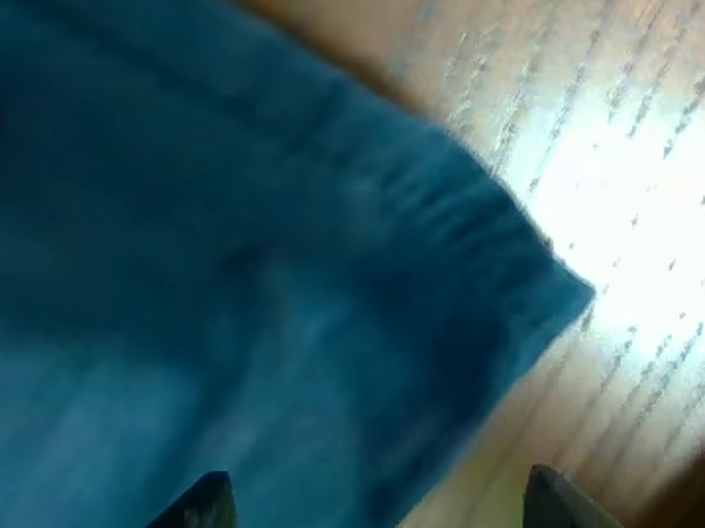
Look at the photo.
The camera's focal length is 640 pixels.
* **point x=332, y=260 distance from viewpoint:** 11.1 centimetres
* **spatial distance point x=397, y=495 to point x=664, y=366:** 5.9 centimetres
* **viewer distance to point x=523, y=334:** 11.6 centimetres
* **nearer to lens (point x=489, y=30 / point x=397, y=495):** point x=489, y=30
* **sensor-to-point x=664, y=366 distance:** 12.0 centimetres
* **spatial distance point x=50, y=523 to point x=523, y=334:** 10.3 centimetres
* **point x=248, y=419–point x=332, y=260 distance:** 3.7 centimetres
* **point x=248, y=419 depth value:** 12.3 centimetres
